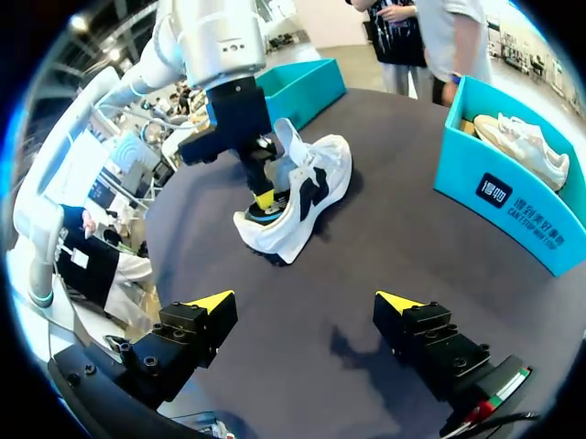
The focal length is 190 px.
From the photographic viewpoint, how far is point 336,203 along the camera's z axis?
1.189ft

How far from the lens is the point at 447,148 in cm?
20.9

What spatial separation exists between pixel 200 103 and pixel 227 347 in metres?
3.013

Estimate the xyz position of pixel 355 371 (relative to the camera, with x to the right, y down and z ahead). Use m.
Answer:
(0.073, 0.215, 0.215)

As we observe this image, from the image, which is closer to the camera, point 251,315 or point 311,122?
point 251,315

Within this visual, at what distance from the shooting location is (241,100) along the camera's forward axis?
6.71 inches

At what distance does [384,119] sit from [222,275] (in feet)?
1.827

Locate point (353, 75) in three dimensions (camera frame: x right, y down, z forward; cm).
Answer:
(74.7, -233.7, 227.3)

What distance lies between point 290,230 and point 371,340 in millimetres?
213

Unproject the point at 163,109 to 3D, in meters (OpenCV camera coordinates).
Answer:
(-2.575, -2.091, 2.282)

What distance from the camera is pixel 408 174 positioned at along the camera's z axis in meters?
0.333

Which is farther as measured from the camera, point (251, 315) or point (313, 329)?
point (251, 315)

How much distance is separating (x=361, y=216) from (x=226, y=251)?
298 mm

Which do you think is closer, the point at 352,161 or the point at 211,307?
the point at 211,307

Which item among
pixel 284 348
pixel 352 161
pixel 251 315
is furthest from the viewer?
pixel 352 161

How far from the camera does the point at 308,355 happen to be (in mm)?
251

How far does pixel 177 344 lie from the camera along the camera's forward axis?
0.046 meters

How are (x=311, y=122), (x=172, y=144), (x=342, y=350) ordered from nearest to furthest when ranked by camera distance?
1. (x=342, y=350)
2. (x=311, y=122)
3. (x=172, y=144)

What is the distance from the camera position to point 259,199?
0.895ft

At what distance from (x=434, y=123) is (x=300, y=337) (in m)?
0.568

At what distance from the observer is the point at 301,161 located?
0.287 metres

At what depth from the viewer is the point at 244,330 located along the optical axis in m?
0.305

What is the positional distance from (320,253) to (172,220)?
1.882 feet
